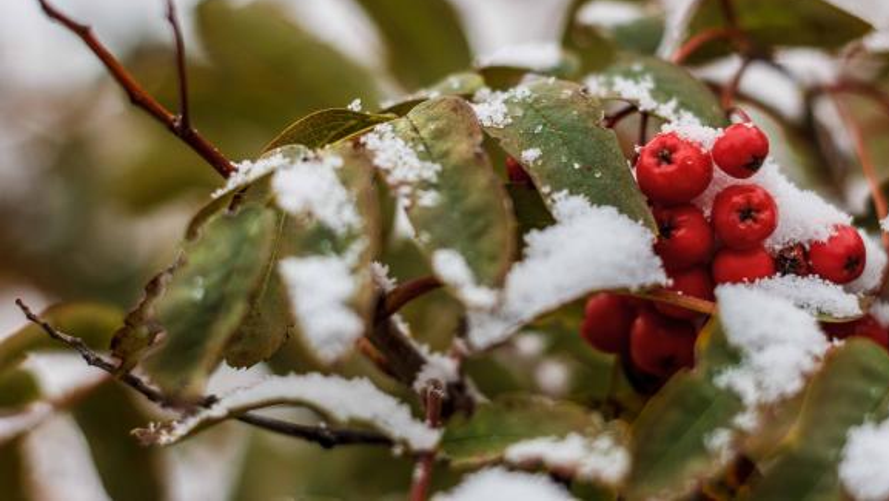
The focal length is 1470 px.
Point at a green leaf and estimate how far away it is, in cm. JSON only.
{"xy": [449, 188], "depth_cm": 13.8}
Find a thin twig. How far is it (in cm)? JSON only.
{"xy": [250, 416], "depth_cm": 15.6}
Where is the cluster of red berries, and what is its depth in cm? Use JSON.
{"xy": [707, 245], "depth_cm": 15.7}
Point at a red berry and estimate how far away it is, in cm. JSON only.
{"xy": [672, 170], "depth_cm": 15.4}
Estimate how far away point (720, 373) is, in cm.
13.5
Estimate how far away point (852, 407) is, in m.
0.132
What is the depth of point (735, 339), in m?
0.137
